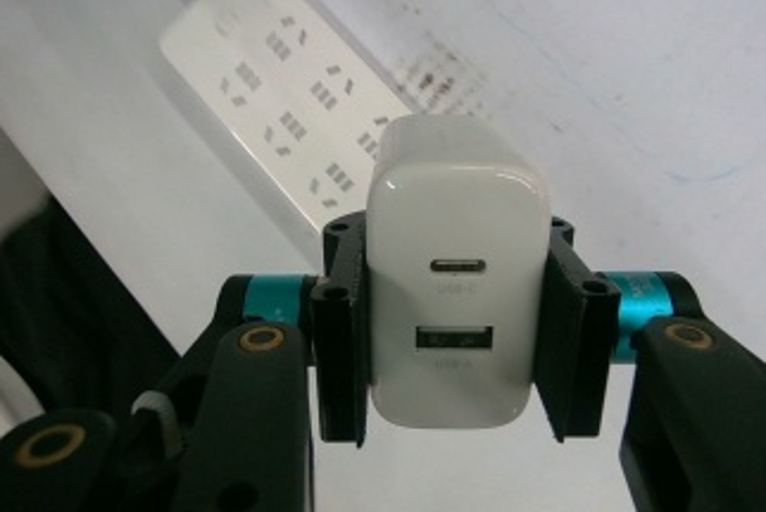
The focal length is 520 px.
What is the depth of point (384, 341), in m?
0.10
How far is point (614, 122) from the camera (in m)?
0.30
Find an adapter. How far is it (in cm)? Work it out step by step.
Position in the image: (457, 213)
Edges: (369, 271), (541, 271)
Size in the image = 541 - 369 = 172 px
Physical size ~ 3.0 cm
Distance = focal length * physical size / size in the image = 520 * 3.0 / 172 = 9.1 cm
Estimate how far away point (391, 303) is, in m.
0.09
